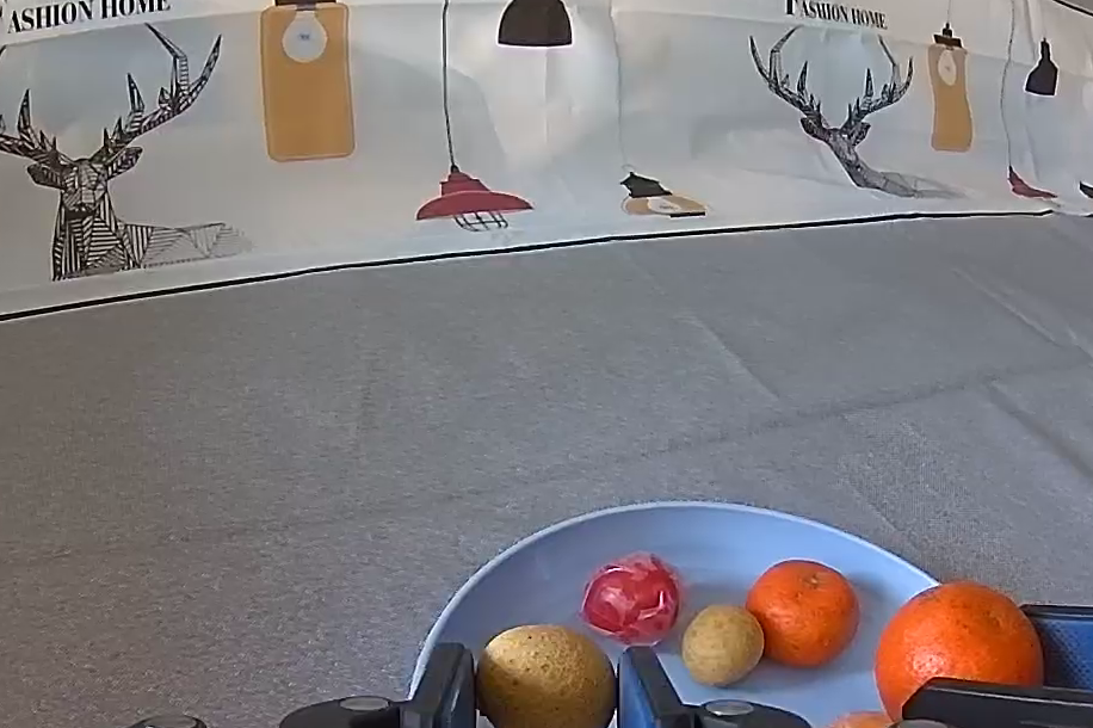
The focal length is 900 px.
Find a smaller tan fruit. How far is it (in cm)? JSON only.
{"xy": [722, 645], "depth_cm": 26.8}
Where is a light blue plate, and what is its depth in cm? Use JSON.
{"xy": [457, 612], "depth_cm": 25.9}
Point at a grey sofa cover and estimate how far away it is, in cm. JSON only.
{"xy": [99, 493], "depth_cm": 32.2}
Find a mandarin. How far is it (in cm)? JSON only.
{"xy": [803, 612], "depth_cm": 27.5}
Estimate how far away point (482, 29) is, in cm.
57.4
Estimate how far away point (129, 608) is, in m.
0.28
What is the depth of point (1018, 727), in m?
0.14
